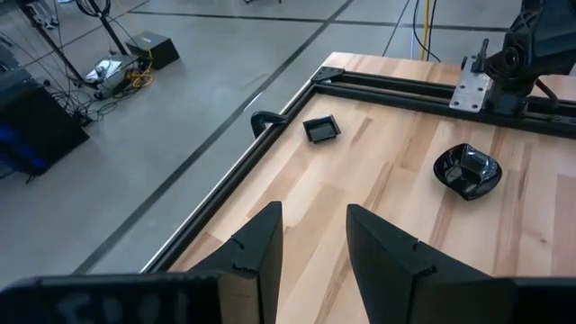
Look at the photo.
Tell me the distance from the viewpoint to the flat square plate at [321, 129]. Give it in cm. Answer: 57 centimeters
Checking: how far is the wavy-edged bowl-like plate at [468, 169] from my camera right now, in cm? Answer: 43 centimeters
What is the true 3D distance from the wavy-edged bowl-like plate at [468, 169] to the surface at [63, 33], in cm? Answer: 538 centimeters
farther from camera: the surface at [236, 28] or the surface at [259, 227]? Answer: The surface at [236, 28]
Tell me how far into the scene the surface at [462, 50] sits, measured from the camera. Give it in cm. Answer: 220 centimeters
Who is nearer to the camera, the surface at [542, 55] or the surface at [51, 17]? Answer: The surface at [542, 55]
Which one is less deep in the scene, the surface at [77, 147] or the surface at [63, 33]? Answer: The surface at [77, 147]
